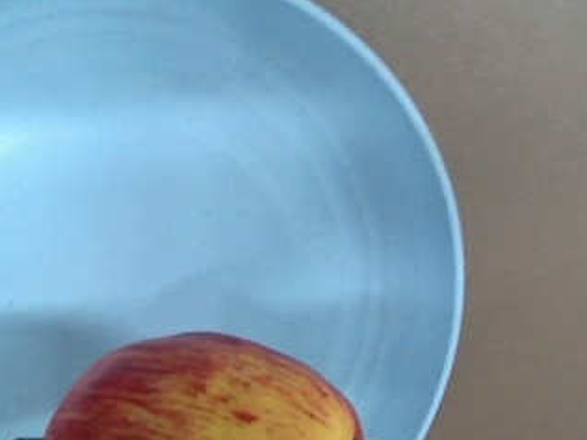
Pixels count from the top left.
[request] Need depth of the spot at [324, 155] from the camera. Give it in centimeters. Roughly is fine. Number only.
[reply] 21
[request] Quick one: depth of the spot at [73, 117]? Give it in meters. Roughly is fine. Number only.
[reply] 0.19
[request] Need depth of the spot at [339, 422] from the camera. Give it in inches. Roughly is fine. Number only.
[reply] 6
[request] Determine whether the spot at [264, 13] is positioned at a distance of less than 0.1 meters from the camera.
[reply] nope
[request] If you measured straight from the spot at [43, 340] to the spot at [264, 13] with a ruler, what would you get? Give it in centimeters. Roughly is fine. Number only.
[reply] 11
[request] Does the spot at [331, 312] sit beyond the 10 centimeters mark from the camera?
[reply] yep
